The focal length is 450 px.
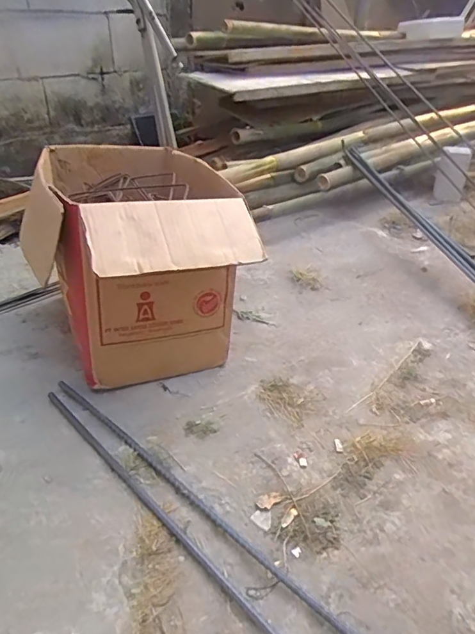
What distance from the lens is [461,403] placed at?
2.656 ft

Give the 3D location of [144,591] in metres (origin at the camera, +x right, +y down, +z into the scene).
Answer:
(-0.105, 0.311, 0.511)

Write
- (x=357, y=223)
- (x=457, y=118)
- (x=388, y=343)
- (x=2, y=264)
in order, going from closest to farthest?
(x=388, y=343), (x=2, y=264), (x=357, y=223), (x=457, y=118)

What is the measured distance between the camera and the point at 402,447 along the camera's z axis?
71.5 cm

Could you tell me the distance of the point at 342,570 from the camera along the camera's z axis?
1.794 ft

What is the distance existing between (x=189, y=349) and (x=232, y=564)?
14.33 inches

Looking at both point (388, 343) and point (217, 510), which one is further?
point (388, 343)

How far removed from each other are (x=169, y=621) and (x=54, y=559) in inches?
6.36

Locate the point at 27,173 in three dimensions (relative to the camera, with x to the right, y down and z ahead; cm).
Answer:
(-77.0, -52.5, 165.4)

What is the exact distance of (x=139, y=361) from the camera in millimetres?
775

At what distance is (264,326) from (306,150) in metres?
0.878

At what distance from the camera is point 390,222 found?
1.566 m

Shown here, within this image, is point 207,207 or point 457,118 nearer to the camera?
point 207,207

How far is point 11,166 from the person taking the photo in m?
1.604

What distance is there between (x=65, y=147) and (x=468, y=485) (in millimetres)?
951

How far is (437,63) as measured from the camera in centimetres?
213.4

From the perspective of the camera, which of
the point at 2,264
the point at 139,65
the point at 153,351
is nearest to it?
the point at 153,351

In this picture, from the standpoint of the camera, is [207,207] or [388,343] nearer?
[207,207]

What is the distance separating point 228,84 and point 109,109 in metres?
0.500

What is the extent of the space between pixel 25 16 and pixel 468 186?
1.764 metres

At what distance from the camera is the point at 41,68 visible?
154.2cm

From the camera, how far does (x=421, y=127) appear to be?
79.50 inches

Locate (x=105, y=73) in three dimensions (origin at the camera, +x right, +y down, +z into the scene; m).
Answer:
(-0.506, -0.929, 1.723)
